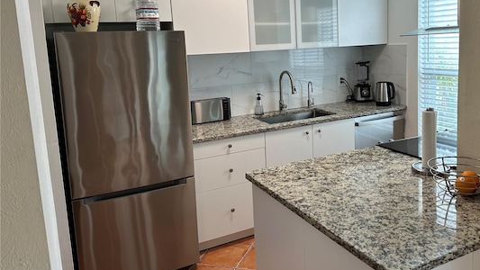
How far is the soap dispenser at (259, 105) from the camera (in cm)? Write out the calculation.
Edge pixels: (259, 93), (259, 115)
Real size ≈ 19.6 cm
Apparent size = 115 - 93 = 22 px
Focal length ≈ 400 px
Depth = focal length · real size / apparent size = 400 · 19.6 / 22 = 356.4 cm
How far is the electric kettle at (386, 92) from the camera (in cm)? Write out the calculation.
Edge pixels: (384, 81), (384, 106)
Real size ≈ 23.2 cm
Apparent size = 106 - 81 = 25 px
Depth = focal length · real size / apparent size = 400 · 23.2 / 25 = 371.2 cm
